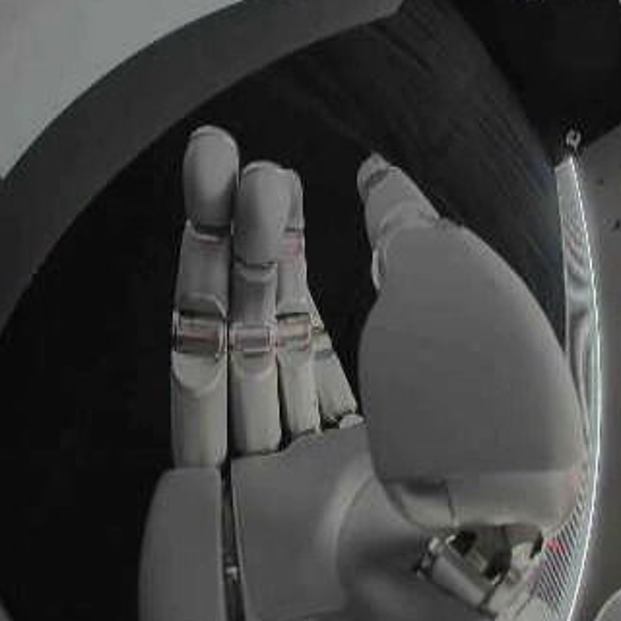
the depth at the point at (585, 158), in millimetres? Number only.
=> 1462
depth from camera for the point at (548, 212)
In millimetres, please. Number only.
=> 1497
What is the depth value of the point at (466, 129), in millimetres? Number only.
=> 1120
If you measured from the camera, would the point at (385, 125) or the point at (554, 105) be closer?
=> point at (385, 125)
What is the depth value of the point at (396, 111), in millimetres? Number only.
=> 935
